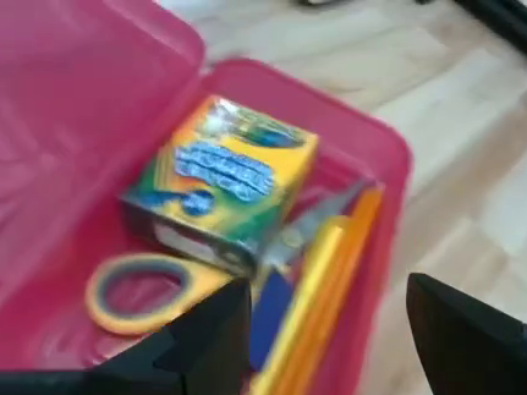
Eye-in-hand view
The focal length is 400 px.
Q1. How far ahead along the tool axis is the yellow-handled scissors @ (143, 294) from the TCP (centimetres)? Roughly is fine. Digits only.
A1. 7

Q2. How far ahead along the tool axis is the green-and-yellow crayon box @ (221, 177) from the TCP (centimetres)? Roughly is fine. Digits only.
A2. 10

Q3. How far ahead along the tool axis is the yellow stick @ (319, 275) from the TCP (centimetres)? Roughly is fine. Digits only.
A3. 9

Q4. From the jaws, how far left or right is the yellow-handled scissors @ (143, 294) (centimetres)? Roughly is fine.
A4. left by 8

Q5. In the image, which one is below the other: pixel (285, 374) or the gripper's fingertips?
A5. pixel (285, 374)

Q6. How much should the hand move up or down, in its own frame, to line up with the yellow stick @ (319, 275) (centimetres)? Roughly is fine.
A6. down by 4

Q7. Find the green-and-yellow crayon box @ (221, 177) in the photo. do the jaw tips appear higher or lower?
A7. lower

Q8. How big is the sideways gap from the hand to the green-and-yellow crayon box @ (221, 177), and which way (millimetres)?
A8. left by 47

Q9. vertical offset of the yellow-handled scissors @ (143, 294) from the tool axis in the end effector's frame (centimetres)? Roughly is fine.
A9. down by 4

